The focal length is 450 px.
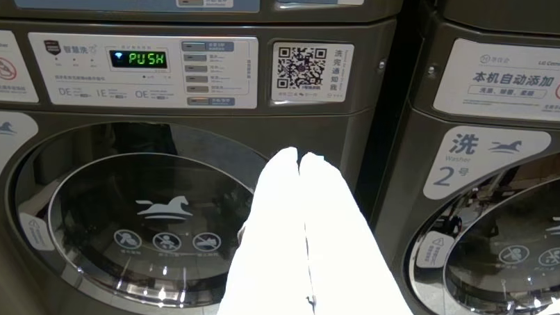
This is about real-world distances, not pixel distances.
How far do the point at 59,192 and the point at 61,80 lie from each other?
0.25m

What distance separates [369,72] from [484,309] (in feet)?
2.12

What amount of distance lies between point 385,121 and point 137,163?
1.331ft

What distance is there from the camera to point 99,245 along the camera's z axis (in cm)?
85.7

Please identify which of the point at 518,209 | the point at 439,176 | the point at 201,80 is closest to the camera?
the point at 201,80

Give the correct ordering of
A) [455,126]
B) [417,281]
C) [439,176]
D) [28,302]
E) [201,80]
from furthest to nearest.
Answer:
[28,302]
[417,281]
[439,176]
[455,126]
[201,80]

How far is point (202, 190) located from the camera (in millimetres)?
758

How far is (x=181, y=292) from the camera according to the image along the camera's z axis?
954 mm

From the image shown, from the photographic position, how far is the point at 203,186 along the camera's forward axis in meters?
0.75

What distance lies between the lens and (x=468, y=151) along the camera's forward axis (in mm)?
687

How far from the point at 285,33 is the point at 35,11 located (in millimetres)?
294

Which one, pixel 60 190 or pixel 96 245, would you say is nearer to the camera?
pixel 60 190

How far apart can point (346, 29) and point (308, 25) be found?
4.6 centimetres

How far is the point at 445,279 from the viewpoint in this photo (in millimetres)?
899

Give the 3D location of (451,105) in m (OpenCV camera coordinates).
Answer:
(0.232, -0.069, 0.638)

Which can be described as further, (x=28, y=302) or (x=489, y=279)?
(x=28, y=302)

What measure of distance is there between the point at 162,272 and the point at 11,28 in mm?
539

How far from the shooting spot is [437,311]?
3.186ft

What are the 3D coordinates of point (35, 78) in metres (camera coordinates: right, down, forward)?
(-0.322, -0.104, 0.594)

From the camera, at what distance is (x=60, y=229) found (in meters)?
0.82

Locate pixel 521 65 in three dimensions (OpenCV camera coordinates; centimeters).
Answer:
(29.9, -11.4, 59.2)

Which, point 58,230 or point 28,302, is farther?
point 28,302

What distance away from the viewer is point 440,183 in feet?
2.42
